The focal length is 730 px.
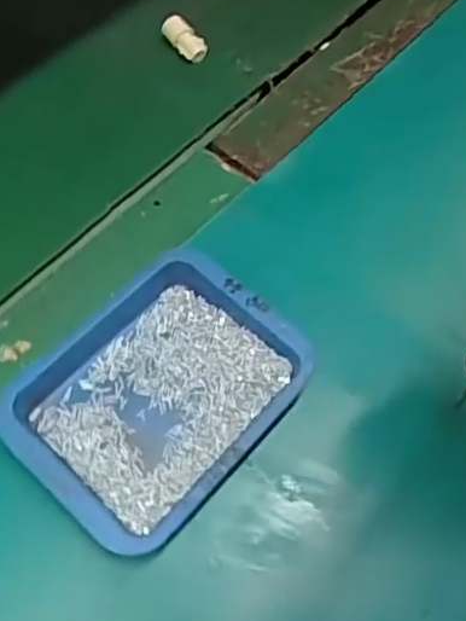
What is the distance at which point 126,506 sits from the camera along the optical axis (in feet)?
1.315

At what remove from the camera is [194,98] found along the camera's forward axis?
59.7cm

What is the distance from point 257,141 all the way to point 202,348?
0.576 ft

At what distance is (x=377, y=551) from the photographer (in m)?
0.452

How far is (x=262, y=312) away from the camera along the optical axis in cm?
44.1

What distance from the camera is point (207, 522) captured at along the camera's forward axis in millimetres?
408

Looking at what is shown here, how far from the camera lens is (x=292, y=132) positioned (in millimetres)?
543

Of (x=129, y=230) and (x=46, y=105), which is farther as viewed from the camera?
(x=46, y=105)

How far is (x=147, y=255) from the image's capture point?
49.5 centimetres

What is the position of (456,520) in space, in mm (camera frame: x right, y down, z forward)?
(133, 124, 449)

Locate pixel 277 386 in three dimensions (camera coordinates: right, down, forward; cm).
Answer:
(2.6, 4.4, 43.3)

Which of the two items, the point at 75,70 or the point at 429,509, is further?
the point at 75,70

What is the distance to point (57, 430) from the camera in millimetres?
419

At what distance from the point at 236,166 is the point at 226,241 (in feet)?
0.192

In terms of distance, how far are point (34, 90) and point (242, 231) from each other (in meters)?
0.209

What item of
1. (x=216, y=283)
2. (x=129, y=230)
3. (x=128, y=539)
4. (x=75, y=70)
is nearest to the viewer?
(x=128, y=539)

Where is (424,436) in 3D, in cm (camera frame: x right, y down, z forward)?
(11.8, 7.7, 45.9)

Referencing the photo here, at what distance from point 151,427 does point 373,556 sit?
0.155 metres

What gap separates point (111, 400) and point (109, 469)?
0.131ft

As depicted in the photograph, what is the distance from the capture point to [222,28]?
2.183 ft

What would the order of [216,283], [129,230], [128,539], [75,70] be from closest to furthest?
[128,539]
[216,283]
[129,230]
[75,70]

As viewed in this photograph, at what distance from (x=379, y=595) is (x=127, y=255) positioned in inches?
10.29

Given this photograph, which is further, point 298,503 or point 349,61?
point 349,61
